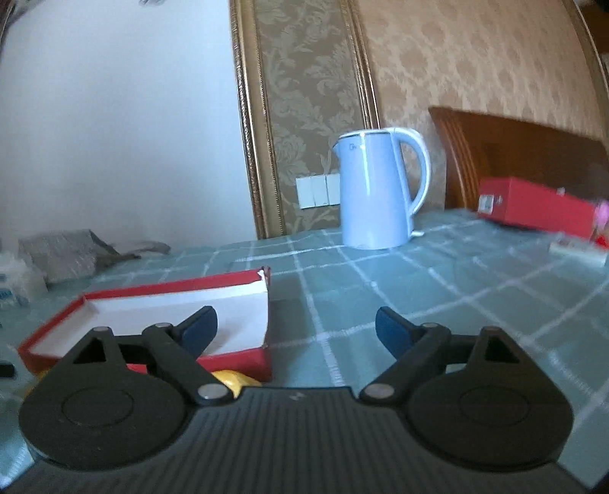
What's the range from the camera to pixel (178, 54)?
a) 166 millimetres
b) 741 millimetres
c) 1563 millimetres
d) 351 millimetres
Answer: b) 741 millimetres
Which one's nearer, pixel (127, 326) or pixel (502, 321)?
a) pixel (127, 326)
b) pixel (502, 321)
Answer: b) pixel (502, 321)
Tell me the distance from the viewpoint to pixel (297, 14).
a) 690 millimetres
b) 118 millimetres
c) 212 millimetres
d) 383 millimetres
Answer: a) 690 millimetres
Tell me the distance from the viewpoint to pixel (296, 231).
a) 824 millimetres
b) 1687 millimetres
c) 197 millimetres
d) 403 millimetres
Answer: a) 824 millimetres
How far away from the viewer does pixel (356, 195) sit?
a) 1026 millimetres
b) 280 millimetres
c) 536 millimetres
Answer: c) 536 millimetres
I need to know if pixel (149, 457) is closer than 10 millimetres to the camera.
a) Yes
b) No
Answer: b) No
